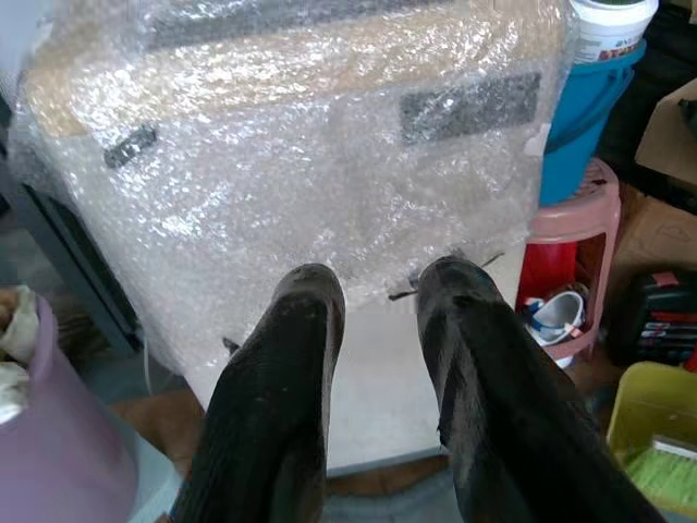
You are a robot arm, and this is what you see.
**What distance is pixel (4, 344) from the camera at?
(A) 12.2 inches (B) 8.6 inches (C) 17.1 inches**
C

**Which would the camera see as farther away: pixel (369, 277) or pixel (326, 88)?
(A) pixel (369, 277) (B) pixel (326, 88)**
A

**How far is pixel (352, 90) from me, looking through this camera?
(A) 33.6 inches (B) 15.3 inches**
B

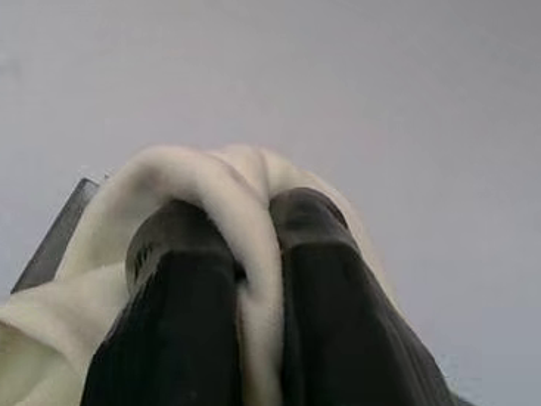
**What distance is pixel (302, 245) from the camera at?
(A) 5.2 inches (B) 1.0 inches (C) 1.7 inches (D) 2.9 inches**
D

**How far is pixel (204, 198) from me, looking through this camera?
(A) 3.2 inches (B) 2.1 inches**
A

